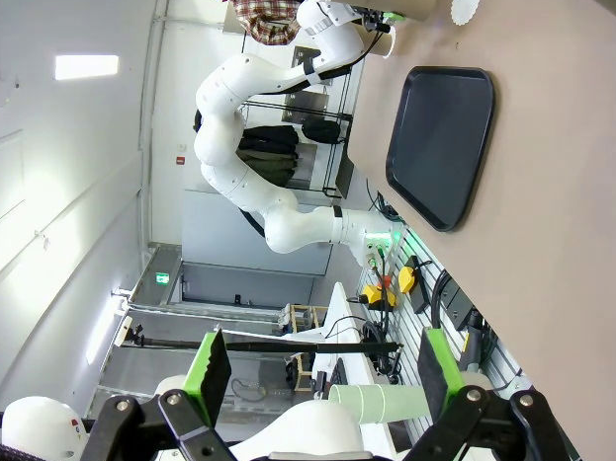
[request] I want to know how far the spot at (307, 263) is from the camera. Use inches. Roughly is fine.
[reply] 182
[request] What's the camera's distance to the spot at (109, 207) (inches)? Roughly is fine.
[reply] 121
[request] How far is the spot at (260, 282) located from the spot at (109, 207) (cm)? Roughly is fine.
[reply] 255
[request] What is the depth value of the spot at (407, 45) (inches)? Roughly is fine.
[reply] 29
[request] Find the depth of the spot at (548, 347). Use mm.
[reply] 301
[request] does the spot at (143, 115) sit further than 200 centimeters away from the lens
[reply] Yes.
